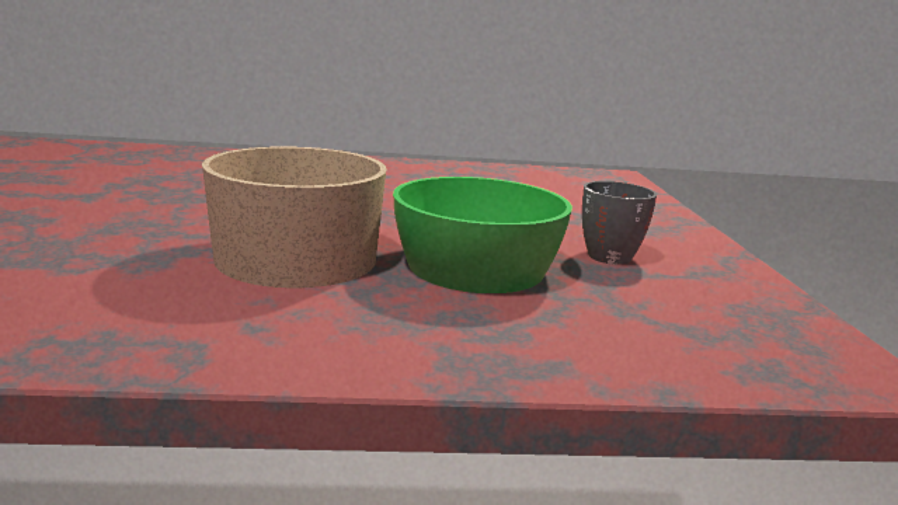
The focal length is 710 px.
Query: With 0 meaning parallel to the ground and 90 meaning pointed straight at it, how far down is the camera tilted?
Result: 19°.
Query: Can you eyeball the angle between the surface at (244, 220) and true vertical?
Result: 4°.
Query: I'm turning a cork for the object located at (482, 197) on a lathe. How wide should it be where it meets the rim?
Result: 120 millimeters.
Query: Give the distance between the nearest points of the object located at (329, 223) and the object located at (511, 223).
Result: 7 millimeters.
